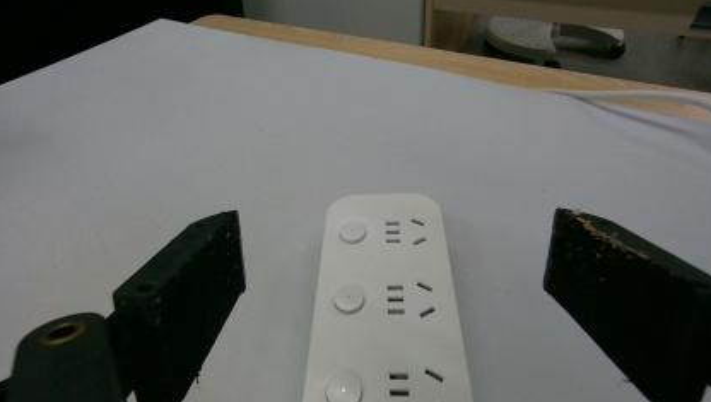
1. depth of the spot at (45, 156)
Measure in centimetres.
about 33.6 centimeters
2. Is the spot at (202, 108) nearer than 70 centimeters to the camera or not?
yes
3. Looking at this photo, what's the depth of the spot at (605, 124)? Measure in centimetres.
about 30.7 centimeters
